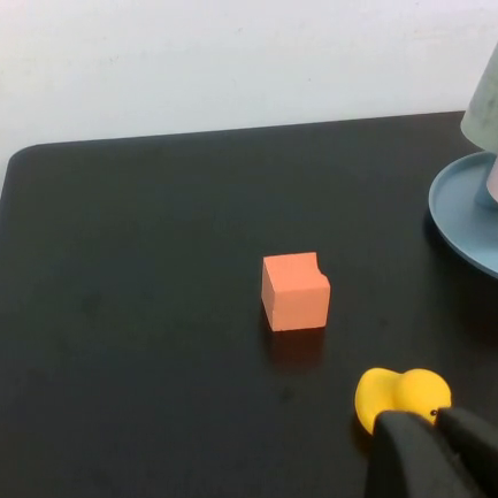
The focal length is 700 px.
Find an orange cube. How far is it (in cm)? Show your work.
Pixel: (295, 282)
Edge pixels: (292, 254), (299, 328)
Size in pixels = √((299 - 292)² + (328 - 254)²) = 74 px
Actual size ≈ 5.3 cm
Depth = focal length · actual size / size in pixels = 700 · 5.3 / 74 = 50.1 cm
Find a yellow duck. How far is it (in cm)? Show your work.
Pixel: (420, 391)
Edge pixels: (354, 403), (448, 387)
Size in pixels = √((448 - 354)² + (403 - 387)²) = 95 px
Actual size ≈ 5.4 cm
Depth = focal length · actual size / size in pixels = 700 · 5.4 / 95 = 39.8 cm
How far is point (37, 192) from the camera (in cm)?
64.0
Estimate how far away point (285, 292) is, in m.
0.469
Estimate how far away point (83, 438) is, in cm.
42.0
